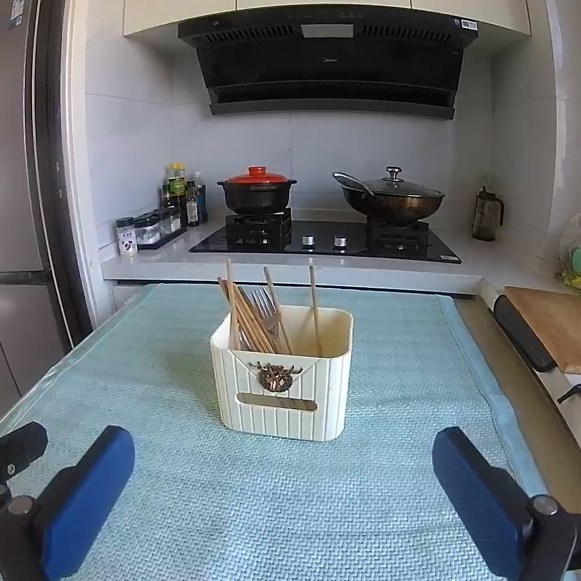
### Of two statements, 'the wooden cutting board near column 580, row 339 is left of the centre' and 'the wooden cutting board near column 580, row 339 is right of the centre', which is true, the second or the first?
The second

### Pushing the wooden cutting board near column 580, row 339 rightward: does that bring it nearer the image centre?
No

